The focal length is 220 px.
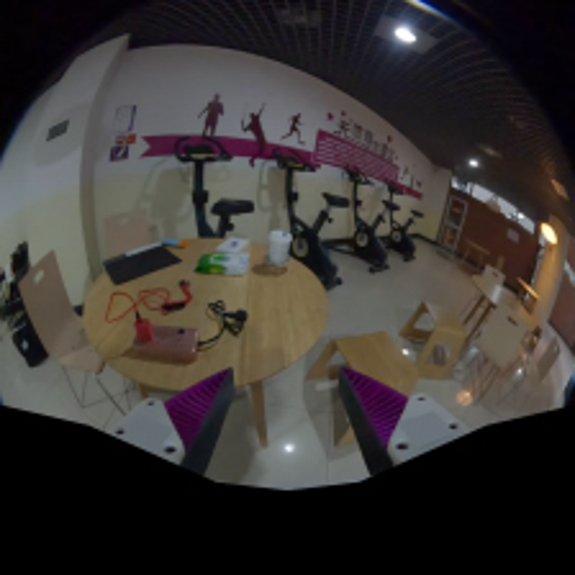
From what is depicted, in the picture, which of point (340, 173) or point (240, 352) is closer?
point (240, 352)

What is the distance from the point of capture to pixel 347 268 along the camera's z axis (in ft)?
10.188

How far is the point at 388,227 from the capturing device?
183.67 inches

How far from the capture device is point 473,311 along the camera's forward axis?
5.484 feet

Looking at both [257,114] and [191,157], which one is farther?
[257,114]

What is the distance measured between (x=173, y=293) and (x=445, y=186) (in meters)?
7.821

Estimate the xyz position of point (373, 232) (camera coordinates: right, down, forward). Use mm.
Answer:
(1261, -801, 3076)

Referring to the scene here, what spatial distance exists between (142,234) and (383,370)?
5.966 ft

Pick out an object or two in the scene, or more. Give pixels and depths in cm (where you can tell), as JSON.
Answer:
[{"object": "black chair", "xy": [29, 345]}, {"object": "white container", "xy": [278, 250], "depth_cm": 84.8}, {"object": "dark open laptop", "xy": [142, 263], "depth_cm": 78.3}, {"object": "round wooden table", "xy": [257, 329], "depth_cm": 59.5}]

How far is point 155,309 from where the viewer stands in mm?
579

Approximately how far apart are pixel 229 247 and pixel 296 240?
156.7 cm

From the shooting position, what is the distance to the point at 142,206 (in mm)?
1784

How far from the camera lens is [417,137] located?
3.471m

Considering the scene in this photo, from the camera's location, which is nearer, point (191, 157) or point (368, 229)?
point (191, 157)

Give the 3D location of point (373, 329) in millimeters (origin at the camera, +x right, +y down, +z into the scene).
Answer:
(799, 402, 1966)

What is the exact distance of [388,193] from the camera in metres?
4.214

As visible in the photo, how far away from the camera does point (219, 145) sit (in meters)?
1.698

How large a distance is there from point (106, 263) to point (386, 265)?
346.8 centimetres
